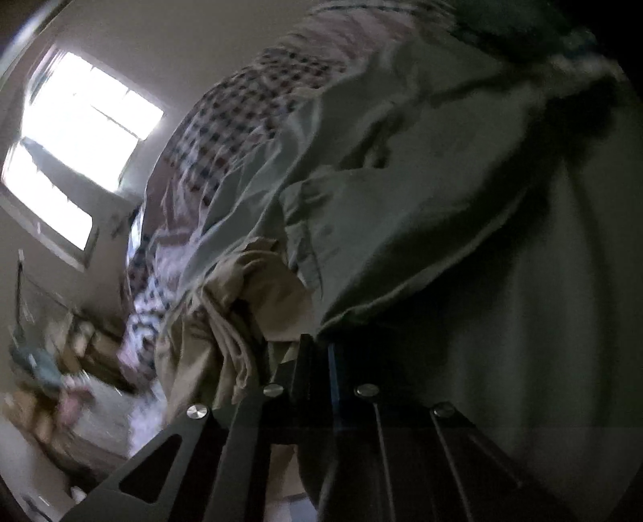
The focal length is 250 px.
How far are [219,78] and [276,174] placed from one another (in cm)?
89.3

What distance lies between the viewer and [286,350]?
18.2 cm

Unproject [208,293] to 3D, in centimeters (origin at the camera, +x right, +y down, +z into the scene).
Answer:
(-10.1, 1.4, 21.7)

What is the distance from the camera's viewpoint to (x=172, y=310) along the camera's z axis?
29.6 cm

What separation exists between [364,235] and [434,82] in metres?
0.271

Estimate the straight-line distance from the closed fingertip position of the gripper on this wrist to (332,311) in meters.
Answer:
0.021

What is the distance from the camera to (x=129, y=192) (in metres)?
0.867

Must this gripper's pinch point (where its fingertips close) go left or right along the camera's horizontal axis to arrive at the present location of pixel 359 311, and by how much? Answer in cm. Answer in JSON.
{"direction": "right", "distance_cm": 2.3}

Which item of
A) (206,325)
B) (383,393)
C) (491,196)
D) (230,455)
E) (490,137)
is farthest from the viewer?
(206,325)

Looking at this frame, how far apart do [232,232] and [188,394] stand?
0.877 feet

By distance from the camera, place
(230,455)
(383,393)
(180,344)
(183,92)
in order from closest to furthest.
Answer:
(230,455), (383,393), (180,344), (183,92)

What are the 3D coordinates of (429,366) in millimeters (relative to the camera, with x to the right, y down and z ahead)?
(53, 41, 104)

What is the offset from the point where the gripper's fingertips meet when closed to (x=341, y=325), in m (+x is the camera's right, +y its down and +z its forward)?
(0.014, -0.010, 0.000)

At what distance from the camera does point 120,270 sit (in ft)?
3.185

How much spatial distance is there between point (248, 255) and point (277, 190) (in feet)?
0.451

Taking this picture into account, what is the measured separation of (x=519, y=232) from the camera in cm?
9.6

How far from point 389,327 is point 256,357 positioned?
0.109 meters

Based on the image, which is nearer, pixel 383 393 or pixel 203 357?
pixel 383 393

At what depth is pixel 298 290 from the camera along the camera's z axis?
0.711 feet

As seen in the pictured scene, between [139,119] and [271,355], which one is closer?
[271,355]

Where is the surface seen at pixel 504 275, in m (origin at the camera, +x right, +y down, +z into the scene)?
(0.090, -0.001, 0.094)

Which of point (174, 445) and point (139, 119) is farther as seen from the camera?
point (139, 119)

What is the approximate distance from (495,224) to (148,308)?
66.6 cm

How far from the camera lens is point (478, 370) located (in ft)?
0.273

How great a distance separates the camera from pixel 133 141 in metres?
0.844

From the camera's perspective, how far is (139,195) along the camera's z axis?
0.908 m

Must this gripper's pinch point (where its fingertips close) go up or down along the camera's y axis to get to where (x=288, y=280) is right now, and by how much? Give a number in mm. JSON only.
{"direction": "up", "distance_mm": 33}
